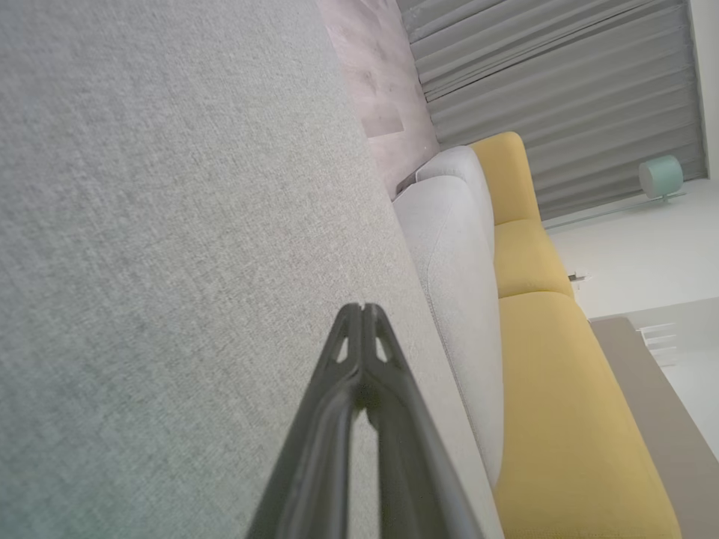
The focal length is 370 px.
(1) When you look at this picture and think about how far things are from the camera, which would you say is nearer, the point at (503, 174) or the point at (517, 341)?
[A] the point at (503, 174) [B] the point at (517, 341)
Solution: [B] the point at (517, 341)
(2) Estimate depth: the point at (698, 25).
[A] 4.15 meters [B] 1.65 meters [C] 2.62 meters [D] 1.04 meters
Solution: [C] 2.62 meters
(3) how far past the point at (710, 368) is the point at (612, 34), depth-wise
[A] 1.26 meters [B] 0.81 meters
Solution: [A] 1.26 meters
